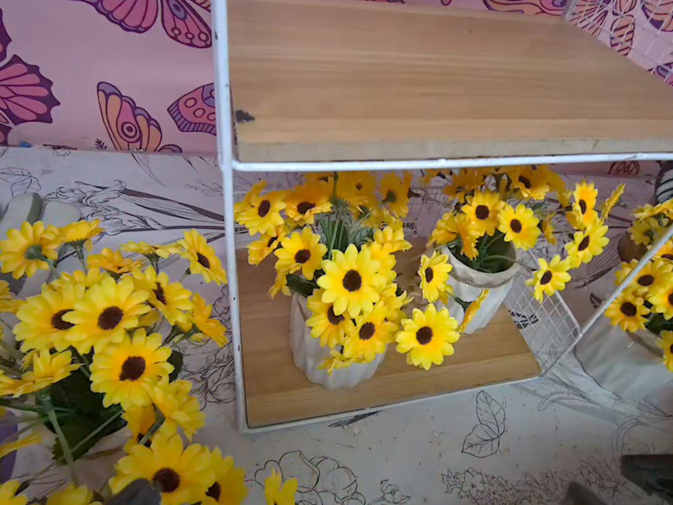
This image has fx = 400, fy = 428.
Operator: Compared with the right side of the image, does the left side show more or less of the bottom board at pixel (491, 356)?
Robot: less
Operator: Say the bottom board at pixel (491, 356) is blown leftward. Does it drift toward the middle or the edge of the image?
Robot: the middle
